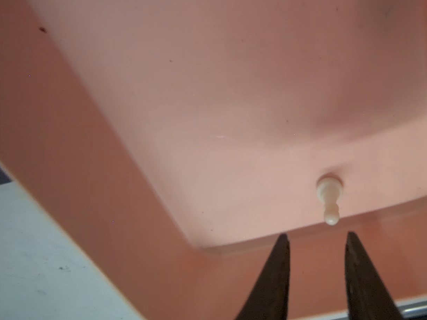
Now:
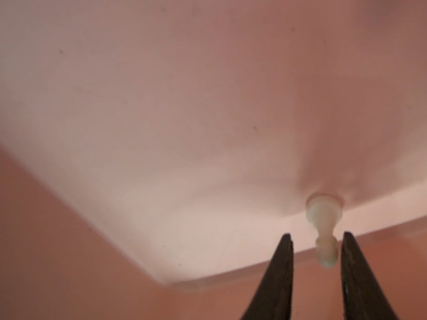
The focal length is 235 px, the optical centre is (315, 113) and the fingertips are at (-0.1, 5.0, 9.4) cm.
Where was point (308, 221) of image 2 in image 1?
[317, 195]
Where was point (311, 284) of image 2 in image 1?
[315, 250]
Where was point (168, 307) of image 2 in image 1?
[196, 269]
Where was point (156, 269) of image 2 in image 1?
[192, 233]
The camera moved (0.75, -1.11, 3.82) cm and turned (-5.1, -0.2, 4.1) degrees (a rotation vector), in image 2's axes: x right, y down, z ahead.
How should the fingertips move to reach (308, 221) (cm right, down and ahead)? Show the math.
Match in image 1: (317, 195)
Lens distortion: small
Without the rotation = (317, 195) rotated by (5.1, 0.2, -4.1) degrees = (323, 172)
Shift in y = 172 − 221 = -49 px
Pixels from centre = 172 − 113 = 59 px
Depth = (focal length × move down − pixels from centre × move ahead) / shift = (235 × (-1.11) − 59 × 3.82) / (-49) = (-260.85 − 225.38) / (-49) = -486.23 / (-49) = 9.9 cm
Right of the camera ≈ -0.3 cm
Down from the camera ≈ 4.3 cm
From the fingertips = (right, down, depth) − fingertips = (-0.3, 4.3, 9.9) − (-0.1, 5.0, 9.4) = (-0.2, -0.7, 0.5) cm
Would closing now pinch that exact spot? maybe
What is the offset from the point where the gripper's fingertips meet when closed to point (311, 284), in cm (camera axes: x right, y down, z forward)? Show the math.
Match in image 1: (315, 250)
Lens distortion: small
Without the rotation = (315, 250) rotated by (5.1, 0.2, -4.1) degrees = (324, 223)
Shift in y = 223 − 284 = -61 px
Pixels from centre = 223 − 113 = 110 px
Depth = (focal length × move down − pixels from centre × move ahead) / shift = (235 × (-1.11) − 110 × 3.82) / (-61) = (-260.85 − 420.2) / (-61) = -681.05 / (-61) = 11.2 cm
Right of the camera ≈ -0.2 cm
Down from the camera ≈ 7.7 cm
From the fingertips = (right, down, depth) − fingertips = (-0.2, 7.7, 11.2) − (-0.1, 5.0, 9.4) = (-0.1, 2.7, 1.8) cm
Would closing now pinch that exact spot? no
